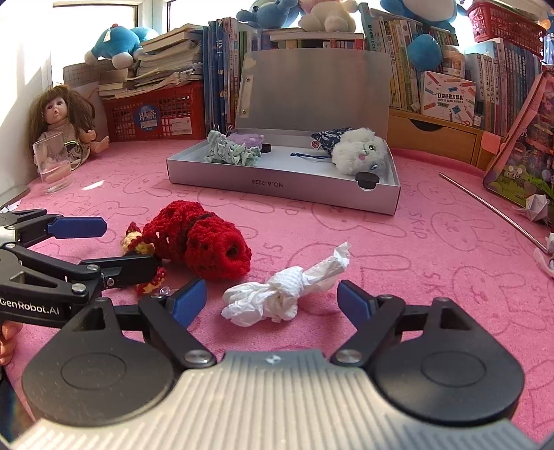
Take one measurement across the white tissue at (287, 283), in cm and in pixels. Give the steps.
Actual size ≈ 2.5 cm
Endpoints: (282, 270), (297, 309)
Size in the image = √((297 − 282)² + (309 − 270)²) = 42 px
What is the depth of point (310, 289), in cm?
15.4
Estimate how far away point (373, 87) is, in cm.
41.4
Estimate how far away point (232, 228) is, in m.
0.171
